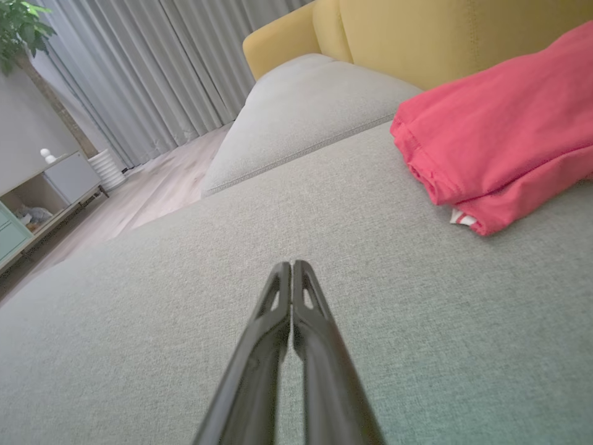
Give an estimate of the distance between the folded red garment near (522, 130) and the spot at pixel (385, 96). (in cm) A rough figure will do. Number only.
49

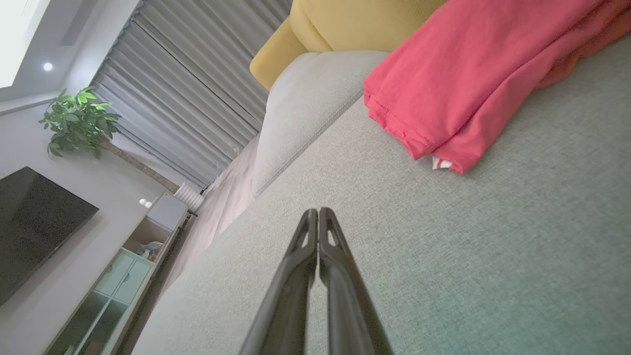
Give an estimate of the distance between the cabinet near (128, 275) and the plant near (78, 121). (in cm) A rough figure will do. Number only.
189

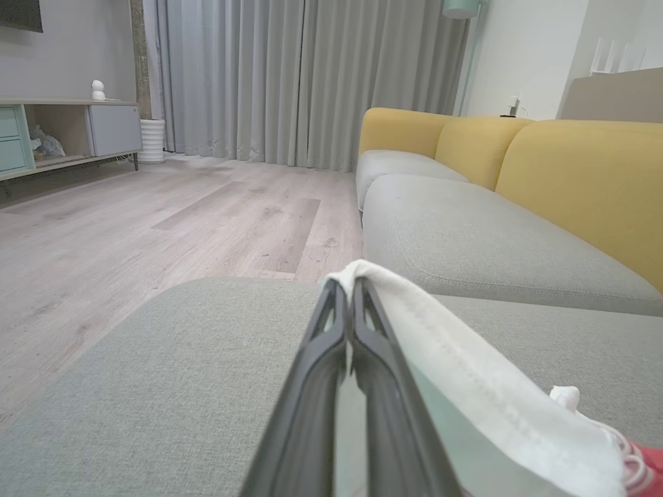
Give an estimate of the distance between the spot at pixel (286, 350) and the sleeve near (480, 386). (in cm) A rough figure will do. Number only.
24

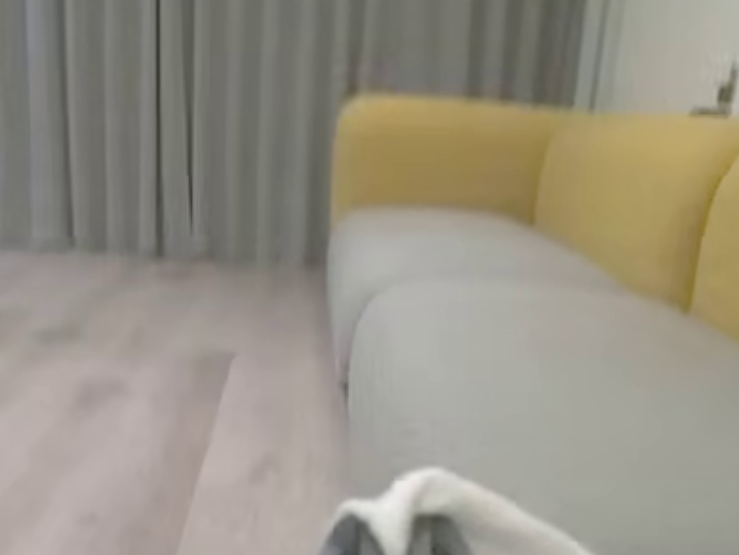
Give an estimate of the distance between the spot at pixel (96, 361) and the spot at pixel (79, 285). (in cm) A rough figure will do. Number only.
97

